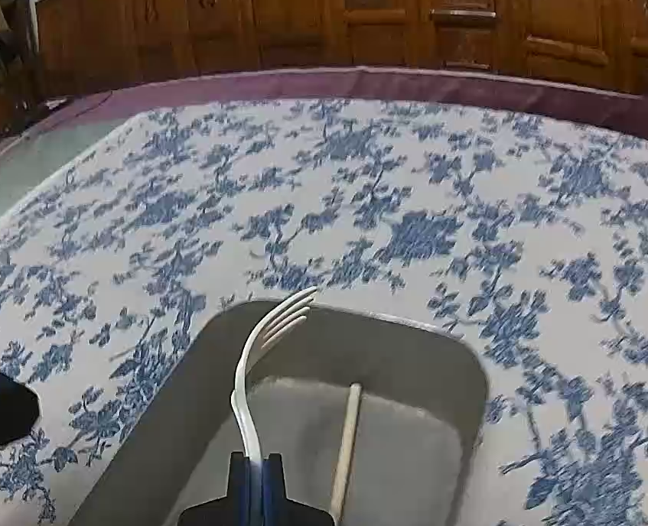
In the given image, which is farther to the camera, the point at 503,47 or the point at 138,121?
the point at 503,47

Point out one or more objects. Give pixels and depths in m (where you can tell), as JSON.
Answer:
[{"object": "white plastic fork", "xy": [249, 431]}, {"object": "grey tray", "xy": [477, 373], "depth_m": 0.169}]

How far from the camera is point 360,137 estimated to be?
0.475 metres

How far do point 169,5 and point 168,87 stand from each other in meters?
0.291

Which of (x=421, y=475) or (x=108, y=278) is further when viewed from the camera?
(x=108, y=278)

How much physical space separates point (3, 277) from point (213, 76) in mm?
1043

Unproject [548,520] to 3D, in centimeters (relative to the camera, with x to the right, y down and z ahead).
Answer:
(10.0, 10.1, 16.2)

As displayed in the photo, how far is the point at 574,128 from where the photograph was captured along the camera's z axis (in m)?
0.470

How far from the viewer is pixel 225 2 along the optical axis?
119.7 centimetres

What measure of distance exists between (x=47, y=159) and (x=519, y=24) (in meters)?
1.022

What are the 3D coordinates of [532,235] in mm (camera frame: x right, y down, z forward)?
(149, -25, 316)

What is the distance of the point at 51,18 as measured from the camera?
4.643ft

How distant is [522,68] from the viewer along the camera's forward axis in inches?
38.88

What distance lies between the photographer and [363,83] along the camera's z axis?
0.990 metres

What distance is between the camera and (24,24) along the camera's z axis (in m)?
1.461

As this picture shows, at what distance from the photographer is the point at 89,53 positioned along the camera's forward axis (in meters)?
1.424

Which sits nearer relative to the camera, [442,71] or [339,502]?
[339,502]

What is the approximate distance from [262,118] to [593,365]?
1.503 ft
